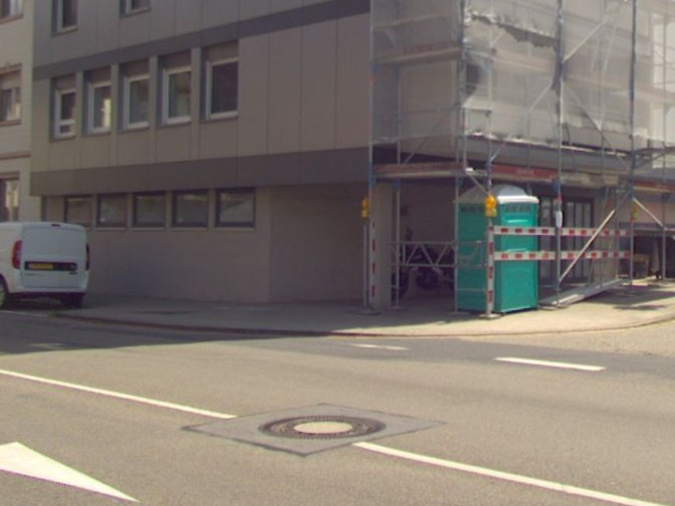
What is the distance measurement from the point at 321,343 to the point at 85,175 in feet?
45.1

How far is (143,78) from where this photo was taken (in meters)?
24.7

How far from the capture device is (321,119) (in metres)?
19.4

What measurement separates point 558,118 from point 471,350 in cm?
834

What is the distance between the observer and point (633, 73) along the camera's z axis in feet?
65.9

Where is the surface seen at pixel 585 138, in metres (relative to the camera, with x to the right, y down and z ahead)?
(5.20, -2.35, 20.51)

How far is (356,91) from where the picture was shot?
18.7 metres

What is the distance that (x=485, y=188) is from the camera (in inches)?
700

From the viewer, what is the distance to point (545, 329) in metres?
15.7

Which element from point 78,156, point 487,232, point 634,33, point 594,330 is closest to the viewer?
point 594,330

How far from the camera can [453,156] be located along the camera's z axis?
1909 centimetres

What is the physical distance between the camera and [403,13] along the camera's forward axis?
18.4m

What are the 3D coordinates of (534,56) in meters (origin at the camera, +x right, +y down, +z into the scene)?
(3.58, -3.46, 17.76)

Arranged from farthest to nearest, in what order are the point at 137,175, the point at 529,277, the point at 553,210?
the point at 137,175 → the point at 553,210 → the point at 529,277

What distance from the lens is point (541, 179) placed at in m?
18.2

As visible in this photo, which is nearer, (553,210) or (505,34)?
(505,34)

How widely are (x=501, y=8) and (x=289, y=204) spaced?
652cm

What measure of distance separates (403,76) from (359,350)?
7091 millimetres

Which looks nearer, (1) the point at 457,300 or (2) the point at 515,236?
(2) the point at 515,236

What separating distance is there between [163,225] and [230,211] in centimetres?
259

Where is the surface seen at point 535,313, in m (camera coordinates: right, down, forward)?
(3.62, 1.08, 17.92)

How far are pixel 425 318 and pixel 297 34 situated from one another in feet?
20.6

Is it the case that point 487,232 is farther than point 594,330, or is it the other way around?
point 487,232
